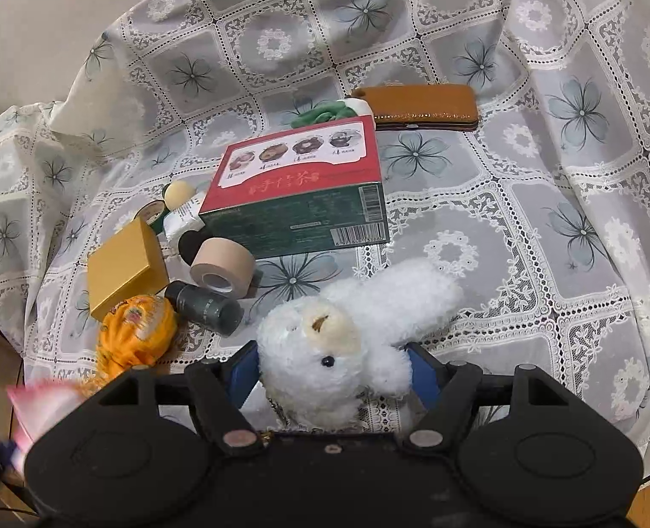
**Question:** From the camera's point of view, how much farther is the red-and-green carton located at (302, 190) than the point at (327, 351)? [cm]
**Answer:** About 9.4 centimeters.

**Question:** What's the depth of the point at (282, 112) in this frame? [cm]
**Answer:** About 40.4 centimeters.

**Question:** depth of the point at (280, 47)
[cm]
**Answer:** About 32.6 centimeters.

